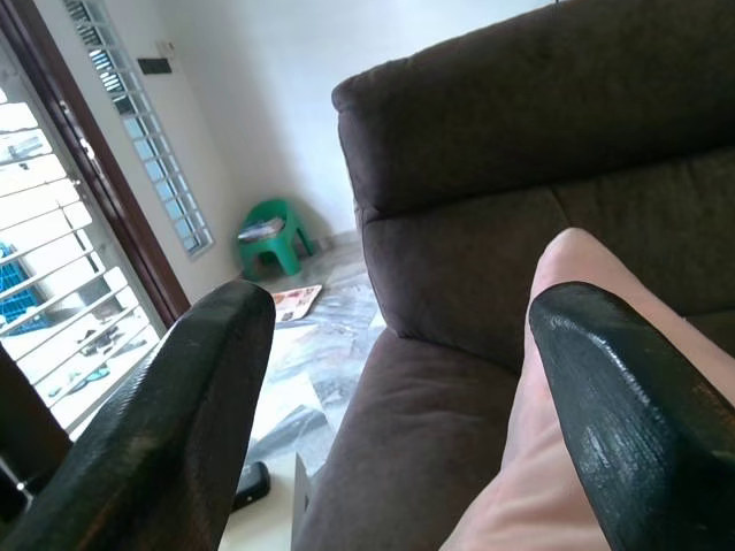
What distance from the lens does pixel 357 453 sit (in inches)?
20.38

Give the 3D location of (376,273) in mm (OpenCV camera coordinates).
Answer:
(15, -4, 706)

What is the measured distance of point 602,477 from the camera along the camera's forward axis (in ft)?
0.238

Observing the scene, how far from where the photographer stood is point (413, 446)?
0.498 meters

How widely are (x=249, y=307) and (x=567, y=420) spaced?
0.204 ft

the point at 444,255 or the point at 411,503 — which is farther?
the point at 444,255

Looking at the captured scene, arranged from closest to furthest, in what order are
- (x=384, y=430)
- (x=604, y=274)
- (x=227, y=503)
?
(x=227, y=503) → (x=604, y=274) → (x=384, y=430)

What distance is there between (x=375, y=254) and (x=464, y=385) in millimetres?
233

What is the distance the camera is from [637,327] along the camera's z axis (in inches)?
2.80

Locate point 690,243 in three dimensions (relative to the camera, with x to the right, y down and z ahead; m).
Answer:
(0.403, -0.040, 0.570)

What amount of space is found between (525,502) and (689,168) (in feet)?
1.849

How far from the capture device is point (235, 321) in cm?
7.7

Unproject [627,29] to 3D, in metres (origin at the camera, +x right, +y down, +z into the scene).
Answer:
(0.313, -0.297, 0.550)

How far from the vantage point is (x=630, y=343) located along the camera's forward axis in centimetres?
6.8

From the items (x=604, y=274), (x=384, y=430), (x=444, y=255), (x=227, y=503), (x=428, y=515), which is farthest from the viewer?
(x=444, y=255)

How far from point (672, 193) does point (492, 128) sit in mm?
241

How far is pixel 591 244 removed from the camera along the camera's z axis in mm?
361

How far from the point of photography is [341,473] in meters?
0.501

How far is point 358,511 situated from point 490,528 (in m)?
0.273

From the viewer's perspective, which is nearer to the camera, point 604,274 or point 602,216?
point 604,274

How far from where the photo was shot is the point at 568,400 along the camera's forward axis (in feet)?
0.275

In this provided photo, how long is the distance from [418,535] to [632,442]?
0.391m

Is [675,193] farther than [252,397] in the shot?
Yes
